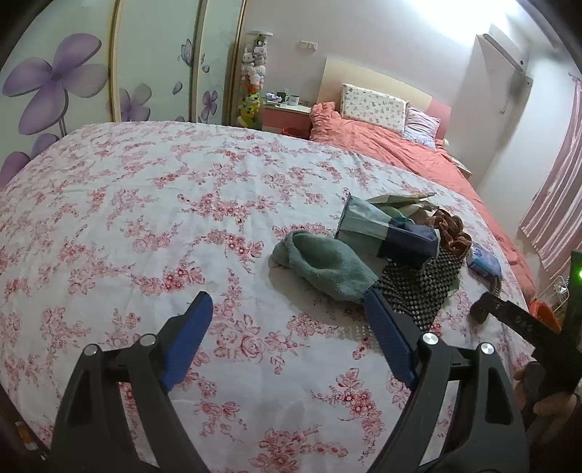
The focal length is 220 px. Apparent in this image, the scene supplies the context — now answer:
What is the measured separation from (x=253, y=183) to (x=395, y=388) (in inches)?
10.73

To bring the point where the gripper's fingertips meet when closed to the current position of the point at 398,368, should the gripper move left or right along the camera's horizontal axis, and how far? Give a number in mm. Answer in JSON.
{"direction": "right", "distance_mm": 42}

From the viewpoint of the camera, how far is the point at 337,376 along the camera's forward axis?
134 millimetres

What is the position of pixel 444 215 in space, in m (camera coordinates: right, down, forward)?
(0.217, -0.032, 0.263)

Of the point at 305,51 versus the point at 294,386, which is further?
the point at 305,51

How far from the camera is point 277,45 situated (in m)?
1.517

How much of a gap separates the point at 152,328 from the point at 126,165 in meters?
0.274

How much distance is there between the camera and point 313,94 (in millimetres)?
1854

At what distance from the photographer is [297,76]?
174.2 cm

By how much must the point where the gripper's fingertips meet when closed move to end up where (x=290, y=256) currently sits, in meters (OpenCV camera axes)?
(0.000, -0.020, 0.053)

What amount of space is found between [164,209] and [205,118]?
5.455 ft

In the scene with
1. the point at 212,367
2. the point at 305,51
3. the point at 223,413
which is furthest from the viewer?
the point at 305,51

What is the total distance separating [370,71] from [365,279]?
224.8cm

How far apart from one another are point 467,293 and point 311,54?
2241mm

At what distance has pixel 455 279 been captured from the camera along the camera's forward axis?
197mm

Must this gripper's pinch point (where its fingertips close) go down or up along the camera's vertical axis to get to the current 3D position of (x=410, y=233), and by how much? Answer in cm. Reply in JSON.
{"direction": "up", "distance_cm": 4.0}

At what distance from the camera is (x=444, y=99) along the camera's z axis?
1.649 metres

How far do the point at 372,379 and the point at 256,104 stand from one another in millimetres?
2159

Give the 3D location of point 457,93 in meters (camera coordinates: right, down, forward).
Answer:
(1.845, -1.600, 1.561)

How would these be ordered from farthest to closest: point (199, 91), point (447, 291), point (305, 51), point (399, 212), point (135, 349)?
1. point (305, 51)
2. point (199, 91)
3. point (399, 212)
4. point (447, 291)
5. point (135, 349)

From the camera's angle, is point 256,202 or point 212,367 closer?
point 212,367

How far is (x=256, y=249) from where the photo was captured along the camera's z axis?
204 mm

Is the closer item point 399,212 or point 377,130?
point 399,212

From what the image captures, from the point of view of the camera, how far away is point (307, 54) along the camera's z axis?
1.569m

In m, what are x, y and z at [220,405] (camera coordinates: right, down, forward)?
(-0.044, 0.104, 0.106)

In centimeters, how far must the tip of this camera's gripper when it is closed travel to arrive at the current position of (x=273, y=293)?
4.7

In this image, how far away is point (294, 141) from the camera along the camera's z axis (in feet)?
1.366
